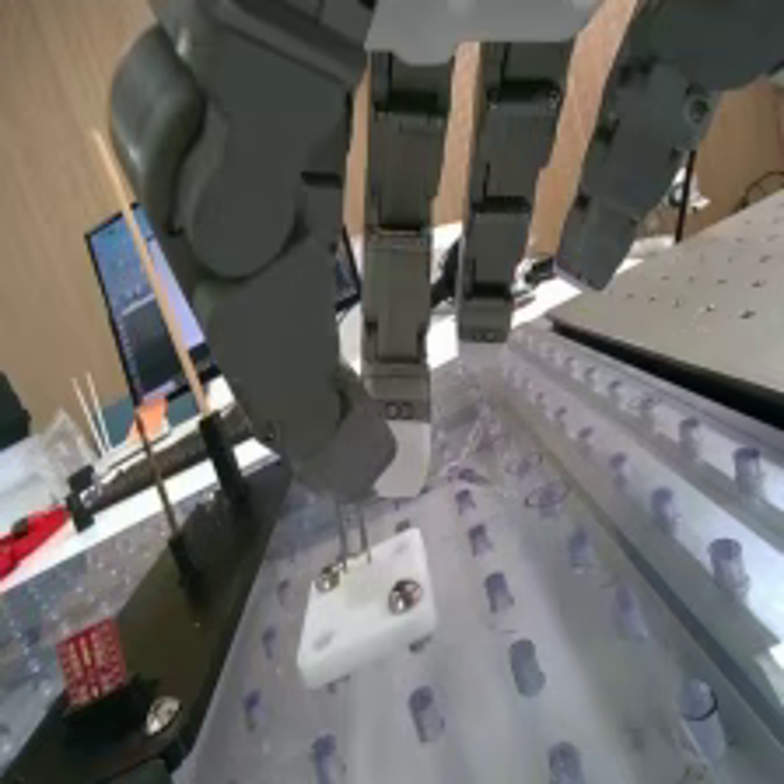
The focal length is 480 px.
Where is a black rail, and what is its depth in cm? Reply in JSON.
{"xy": [194, 614], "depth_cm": 18.5}
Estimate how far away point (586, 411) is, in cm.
20.0
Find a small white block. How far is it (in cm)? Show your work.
Position in the image: (372, 607)
Edges: (300, 640), (428, 576)
Span in the image = sqrt((428 - 300)**2 + (640 - 576)**2) = 143 px
Actual span ~ 4.0 cm
Depth = focal length * actual span / span in the image = 480 * 4.0 / 143 = 13.4 cm
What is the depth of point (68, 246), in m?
2.666
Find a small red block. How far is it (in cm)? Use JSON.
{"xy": [92, 663], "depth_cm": 15.1}
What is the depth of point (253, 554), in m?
0.213
